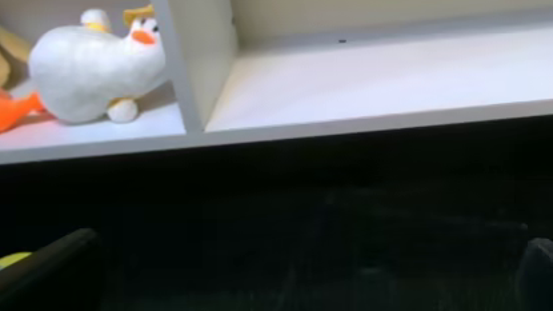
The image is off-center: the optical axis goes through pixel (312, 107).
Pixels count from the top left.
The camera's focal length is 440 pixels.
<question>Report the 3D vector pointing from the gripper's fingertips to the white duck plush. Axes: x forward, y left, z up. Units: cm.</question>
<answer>(22.4, 16.7, 5.8)</answer>
